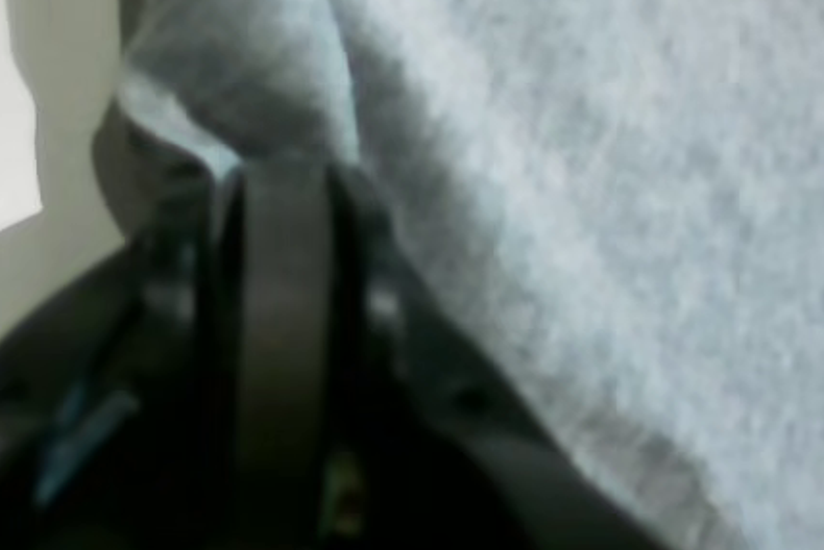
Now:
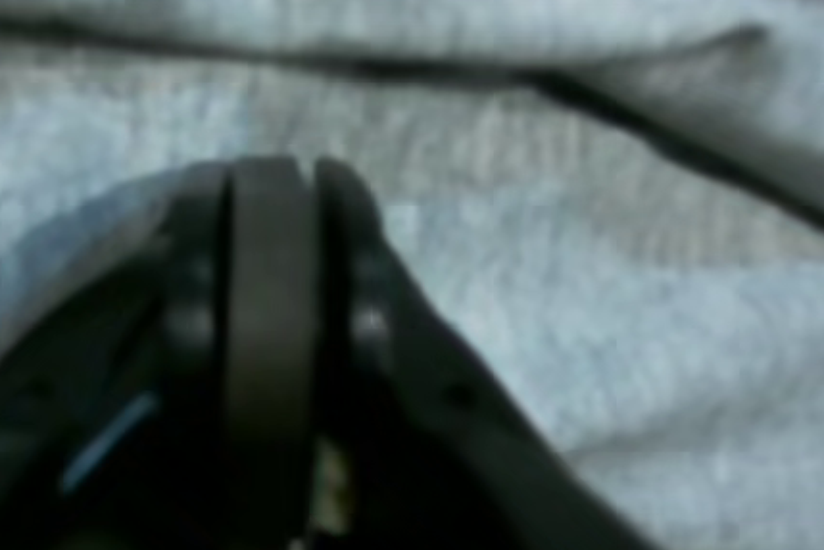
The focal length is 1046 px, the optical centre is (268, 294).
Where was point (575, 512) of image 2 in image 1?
on the gripper
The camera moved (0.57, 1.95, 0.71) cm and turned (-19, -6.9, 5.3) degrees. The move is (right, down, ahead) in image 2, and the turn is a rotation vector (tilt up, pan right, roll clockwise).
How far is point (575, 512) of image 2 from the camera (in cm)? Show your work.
Match in image 1: it moves with the camera, so can't triangulate
Depth by eye ≈ 7.2 cm
